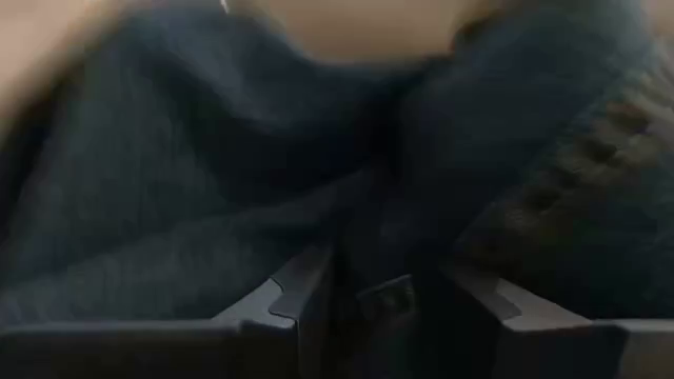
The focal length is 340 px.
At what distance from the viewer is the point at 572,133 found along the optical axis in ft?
0.24

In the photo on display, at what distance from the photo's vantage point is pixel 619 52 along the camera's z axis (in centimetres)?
7.3

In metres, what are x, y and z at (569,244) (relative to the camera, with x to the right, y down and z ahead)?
(0.051, 0.012, 0.075)

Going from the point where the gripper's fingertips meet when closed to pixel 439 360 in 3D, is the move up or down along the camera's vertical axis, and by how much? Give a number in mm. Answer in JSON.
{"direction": "down", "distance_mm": 23}

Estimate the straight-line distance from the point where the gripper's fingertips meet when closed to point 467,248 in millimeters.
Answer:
33

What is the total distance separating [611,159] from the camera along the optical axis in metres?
0.07

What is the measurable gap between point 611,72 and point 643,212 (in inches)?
1.20

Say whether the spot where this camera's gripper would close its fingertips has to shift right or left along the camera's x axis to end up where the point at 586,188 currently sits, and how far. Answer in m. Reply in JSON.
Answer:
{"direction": "right", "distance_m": 0.043}

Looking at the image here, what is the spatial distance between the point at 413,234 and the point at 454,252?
0.037ft

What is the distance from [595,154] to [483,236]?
29 mm

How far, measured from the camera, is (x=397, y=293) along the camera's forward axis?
0.09 metres

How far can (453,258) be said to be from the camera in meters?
0.09

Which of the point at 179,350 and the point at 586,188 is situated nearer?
the point at 179,350

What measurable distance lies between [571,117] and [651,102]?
0.047 feet

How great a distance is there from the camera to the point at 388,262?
0.303 ft

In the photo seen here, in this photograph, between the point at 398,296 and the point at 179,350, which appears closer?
the point at 179,350

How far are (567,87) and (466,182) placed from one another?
3.0cm

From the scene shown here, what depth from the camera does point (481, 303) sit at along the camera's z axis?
0.208 ft

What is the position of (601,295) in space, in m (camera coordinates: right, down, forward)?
(0.056, 0.022, 0.072)

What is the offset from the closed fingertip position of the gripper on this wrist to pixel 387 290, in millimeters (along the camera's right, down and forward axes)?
(2, 8, -18)

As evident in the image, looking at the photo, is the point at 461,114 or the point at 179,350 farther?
the point at 461,114

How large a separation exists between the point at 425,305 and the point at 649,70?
7.2 cm

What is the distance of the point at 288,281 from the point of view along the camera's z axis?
7.3 centimetres

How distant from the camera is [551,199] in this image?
0.08 meters

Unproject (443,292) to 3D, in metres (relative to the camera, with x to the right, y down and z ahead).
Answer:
(0.025, 0.024, 0.080)
